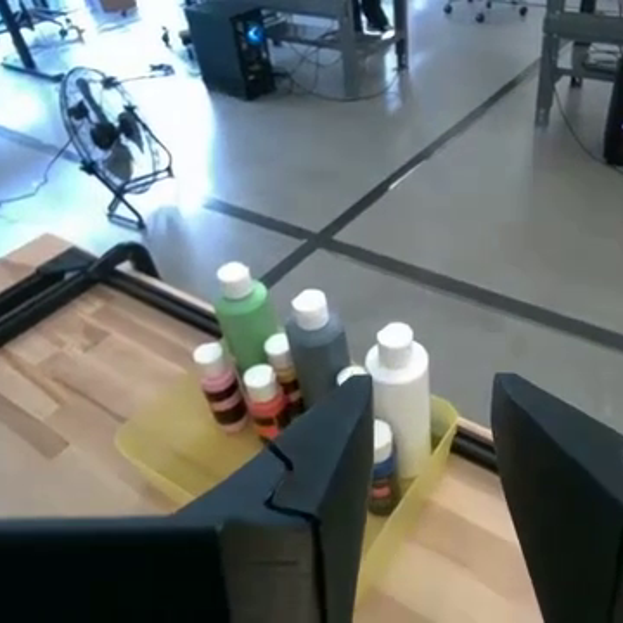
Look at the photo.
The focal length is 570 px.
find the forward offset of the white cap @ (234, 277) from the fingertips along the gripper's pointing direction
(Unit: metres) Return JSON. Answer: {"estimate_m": 0.373}
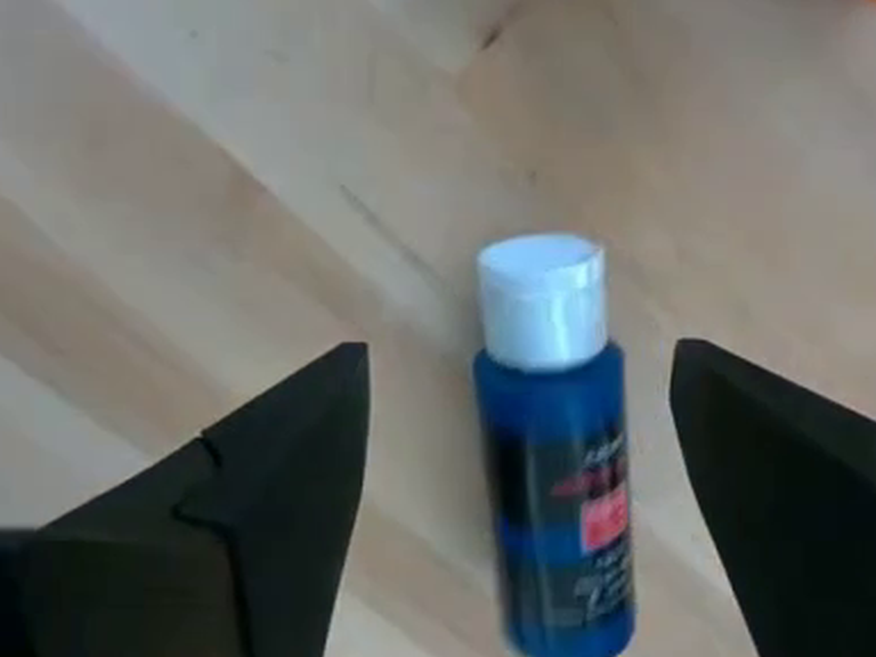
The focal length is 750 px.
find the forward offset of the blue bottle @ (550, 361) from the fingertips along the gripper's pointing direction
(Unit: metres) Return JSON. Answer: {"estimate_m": 0.039}
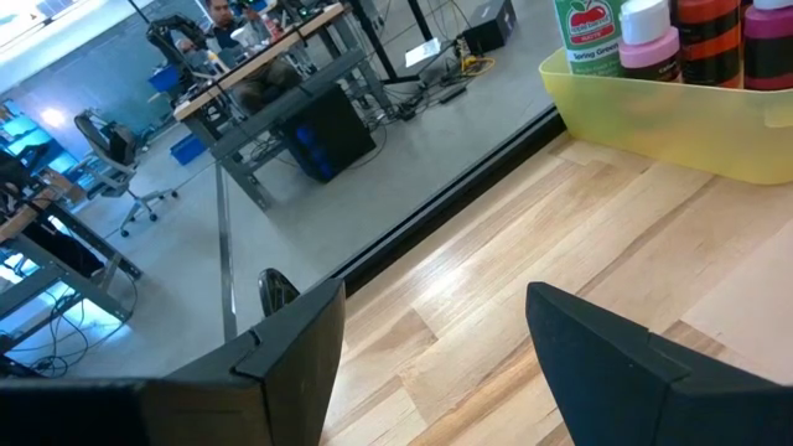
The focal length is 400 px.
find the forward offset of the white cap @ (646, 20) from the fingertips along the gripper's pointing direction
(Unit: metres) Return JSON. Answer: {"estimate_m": 0.178}
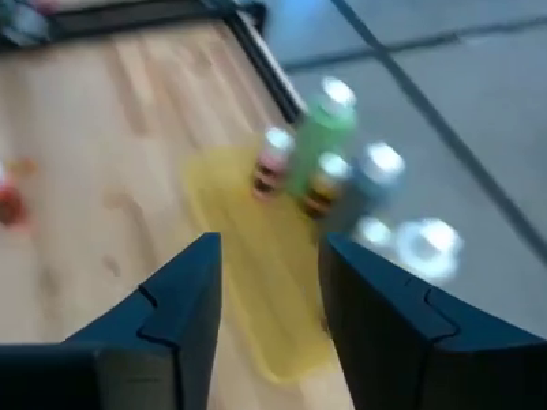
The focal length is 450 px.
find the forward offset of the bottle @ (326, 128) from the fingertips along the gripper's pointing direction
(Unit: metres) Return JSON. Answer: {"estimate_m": 0.344}
